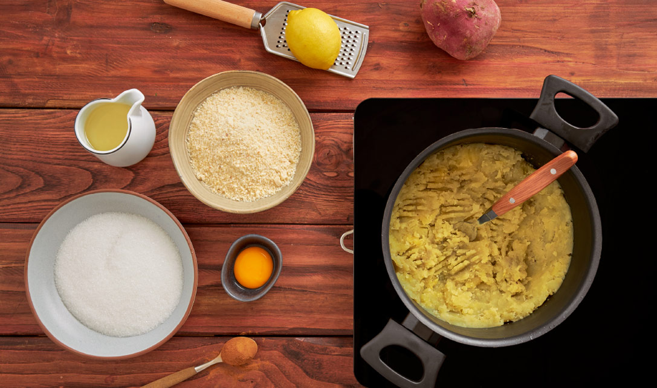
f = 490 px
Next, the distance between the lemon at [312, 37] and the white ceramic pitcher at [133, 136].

~22.0 cm.

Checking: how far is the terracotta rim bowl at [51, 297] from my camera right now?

~56.2 cm.

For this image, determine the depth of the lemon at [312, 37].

~53.5 cm.

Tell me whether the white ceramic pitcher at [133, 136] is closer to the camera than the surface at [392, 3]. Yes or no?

Yes.

